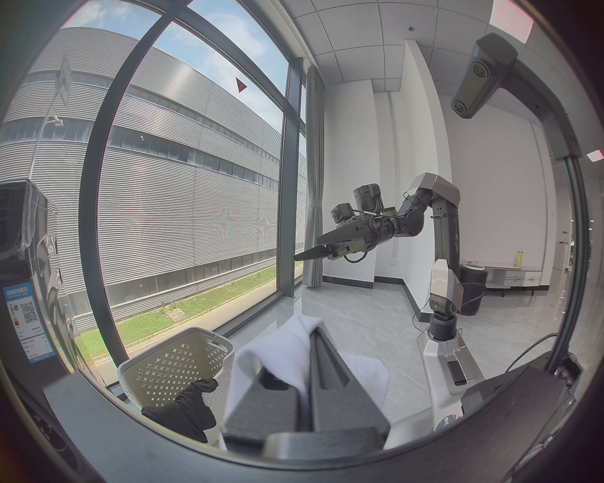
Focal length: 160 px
Which is the more faraway one, the spot at (334,268) or the spot at (406,312)? Use a full sentence. Of the spot at (334,268) and the spot at (406,312), the camera is farther from the spot at (334,268).
What's the camera's distance to the spot at (222,319)? Use a full sentence. Looking through the camera, the spot at (222,319) is about 0.97 meters away.
State how much farther from the camera the spot at (330,117) is than the spot at (227,162). Use a full sentence. Taking the spot at (227,162) as the reference, the spot at (330,117) is farther away by 0.85 meters.
What is the depth value of the spot at (402,362)? Use a full sentence. The range from the camera to the spot at (402,362) is 0.72 meters.
how far is the spot at (334,268) from the spot at (402,362) in real life
Use a full sentence. The 3D distance between the spot at (402,362) and the spot at (334,268) comes to 1.36 meters.
Estimate how far from the lens the spot at (394,174) is. Use a full sentence. The z-distance from the camera to the spot at (394,174) is 1.82 meters.
how far apart the spot at (406,312) and the spot at (394,174)
Use a full sentence. The real-world distance between the spot at (406,312) and the spot at (394,174) is approximately 1.61 meters.
